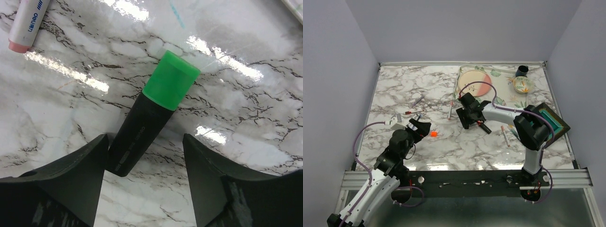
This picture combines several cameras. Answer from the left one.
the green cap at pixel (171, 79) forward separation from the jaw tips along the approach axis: 1.0 cm
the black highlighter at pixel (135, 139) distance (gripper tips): 1.7 cm
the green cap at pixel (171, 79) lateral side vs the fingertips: Right
